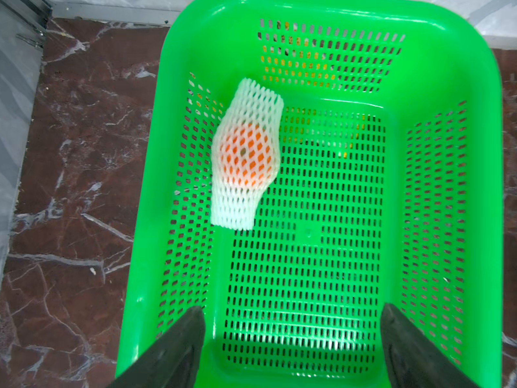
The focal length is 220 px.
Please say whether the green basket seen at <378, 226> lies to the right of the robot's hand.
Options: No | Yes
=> Yes
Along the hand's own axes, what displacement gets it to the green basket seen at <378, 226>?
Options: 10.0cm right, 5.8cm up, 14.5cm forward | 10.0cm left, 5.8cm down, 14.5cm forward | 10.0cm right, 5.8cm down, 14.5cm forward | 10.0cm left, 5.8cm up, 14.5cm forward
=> 10.0cm right, 5.8cm down, 14.5cm forward
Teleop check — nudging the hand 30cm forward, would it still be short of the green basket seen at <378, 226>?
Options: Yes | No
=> No
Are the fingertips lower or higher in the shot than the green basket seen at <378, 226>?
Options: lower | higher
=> lower
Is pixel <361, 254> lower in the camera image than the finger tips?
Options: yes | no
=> no
